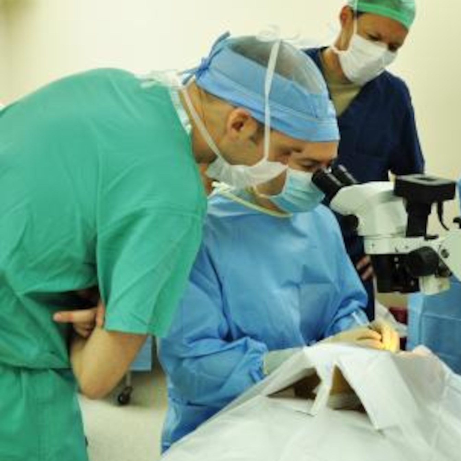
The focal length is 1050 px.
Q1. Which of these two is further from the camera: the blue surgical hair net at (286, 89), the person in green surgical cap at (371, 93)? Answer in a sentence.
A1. I think the person in green surgical cap.

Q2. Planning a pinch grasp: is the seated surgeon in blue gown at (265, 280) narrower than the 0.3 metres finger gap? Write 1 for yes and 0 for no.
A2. 0

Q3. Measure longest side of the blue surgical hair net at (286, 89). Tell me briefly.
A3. Roughly 0.28 metres.

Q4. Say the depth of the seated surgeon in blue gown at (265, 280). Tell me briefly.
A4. Somewhere near 2.24 metres.

